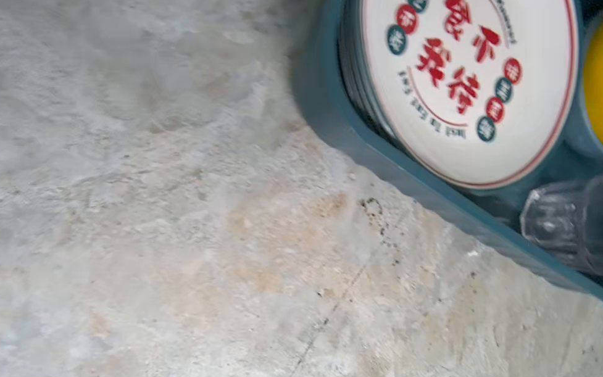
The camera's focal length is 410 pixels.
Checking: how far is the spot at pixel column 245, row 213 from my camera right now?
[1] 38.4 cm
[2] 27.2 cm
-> [2] 27.2 cm
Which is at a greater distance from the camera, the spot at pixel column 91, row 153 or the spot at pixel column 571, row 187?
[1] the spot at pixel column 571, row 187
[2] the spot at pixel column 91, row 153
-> [1] the spot at pixel column 571, row 187
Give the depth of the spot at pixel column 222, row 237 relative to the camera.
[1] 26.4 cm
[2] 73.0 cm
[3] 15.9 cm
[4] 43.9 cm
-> [1] 26.4 cm
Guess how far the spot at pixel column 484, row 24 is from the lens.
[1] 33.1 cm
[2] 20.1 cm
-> [1] 33.1 cm
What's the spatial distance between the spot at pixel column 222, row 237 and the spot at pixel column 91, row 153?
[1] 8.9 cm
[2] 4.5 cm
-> [1] 8.9 cm
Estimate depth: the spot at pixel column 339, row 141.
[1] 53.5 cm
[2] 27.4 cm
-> [2] 27.4 cm
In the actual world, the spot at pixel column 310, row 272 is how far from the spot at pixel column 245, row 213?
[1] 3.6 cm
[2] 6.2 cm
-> [2] 6.2 cm
